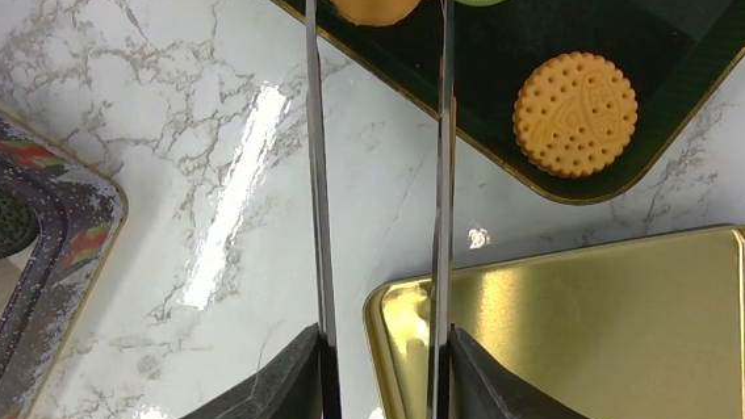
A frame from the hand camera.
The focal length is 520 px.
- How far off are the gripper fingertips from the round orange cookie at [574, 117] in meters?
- Roughly 0.122 meters.
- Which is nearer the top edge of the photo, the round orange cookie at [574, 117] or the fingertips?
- The round orange cookie at [574, 117].
